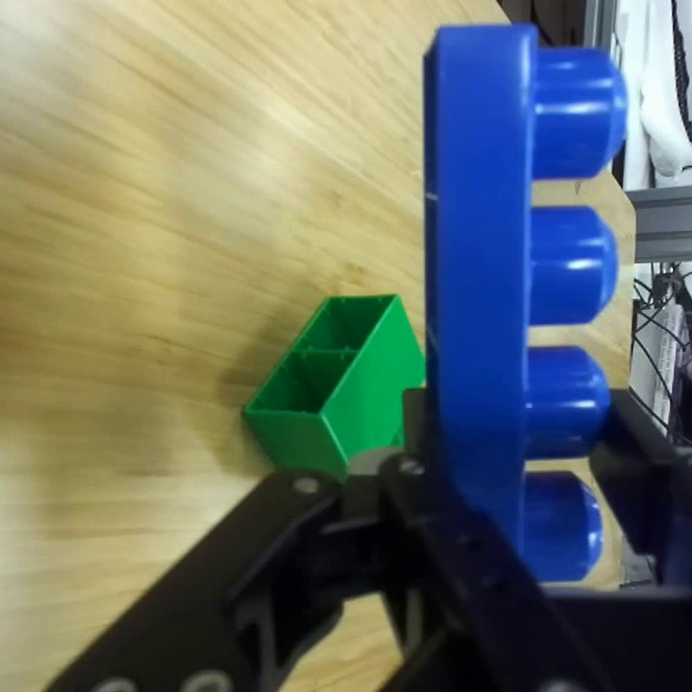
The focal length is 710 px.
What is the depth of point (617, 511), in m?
0.154
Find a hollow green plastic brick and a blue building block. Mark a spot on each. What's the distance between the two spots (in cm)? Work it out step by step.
Hollow green plastic brick: at (323, 409), depth ≈ 21.2 cm
Blue building block: at (524, 102), depth ≈ 12.6 cm
Offset across the image ≈ 7.7 cm
Depth offset = 21.2 − 12.6 = 8.6 cm
Distance = √(offset across the image² + depth offset²) = √(7.7² + 8.6²) = 11.5 cm
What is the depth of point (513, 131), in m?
0.128
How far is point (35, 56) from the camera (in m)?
0.162
